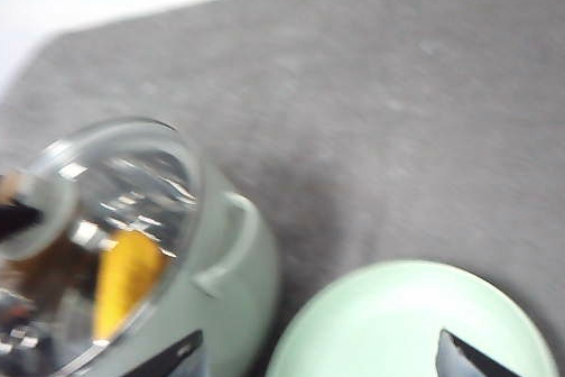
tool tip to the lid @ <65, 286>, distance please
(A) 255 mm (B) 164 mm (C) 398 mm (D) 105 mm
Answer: (C)
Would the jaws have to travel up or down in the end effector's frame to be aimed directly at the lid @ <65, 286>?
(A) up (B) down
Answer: (B)
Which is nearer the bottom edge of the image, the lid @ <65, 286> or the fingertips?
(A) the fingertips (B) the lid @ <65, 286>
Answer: (A)
